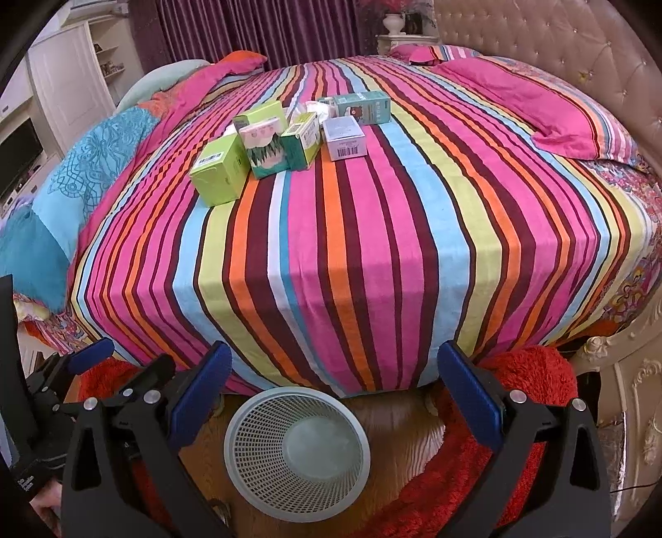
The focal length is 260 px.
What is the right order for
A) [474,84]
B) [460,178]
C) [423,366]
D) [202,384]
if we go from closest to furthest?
1. [202,384]
2. [460,178]
3. [423,366]
4. [474,84]

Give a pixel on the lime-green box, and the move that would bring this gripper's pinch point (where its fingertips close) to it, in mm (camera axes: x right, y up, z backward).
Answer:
[219,174], offset (-132, 146, -121)

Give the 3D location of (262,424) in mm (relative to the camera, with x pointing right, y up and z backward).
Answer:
(-147, -309, -429)

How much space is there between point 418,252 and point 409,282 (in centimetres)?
2.7

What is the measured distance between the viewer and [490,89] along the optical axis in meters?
0.471

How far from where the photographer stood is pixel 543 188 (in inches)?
8.94

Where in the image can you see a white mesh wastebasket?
(298, 451)

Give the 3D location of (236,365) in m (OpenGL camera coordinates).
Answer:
(-0.136, -0.129, -0.313)

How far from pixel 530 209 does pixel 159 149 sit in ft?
2.750

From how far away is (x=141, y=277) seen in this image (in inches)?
9.80

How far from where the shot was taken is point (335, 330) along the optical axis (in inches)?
10.08

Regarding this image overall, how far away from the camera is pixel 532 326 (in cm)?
27.9

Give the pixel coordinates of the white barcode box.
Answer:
[345,139]

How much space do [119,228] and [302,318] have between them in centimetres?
37.1

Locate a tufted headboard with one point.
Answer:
(579, 54)

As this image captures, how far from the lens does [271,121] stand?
10.04 inches

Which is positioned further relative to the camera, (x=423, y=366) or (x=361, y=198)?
(x=423, y=366)

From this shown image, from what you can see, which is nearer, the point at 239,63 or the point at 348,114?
the point at 348,114

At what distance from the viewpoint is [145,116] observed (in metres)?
0.510

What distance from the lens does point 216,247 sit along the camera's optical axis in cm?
24.7

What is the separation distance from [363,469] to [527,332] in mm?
318
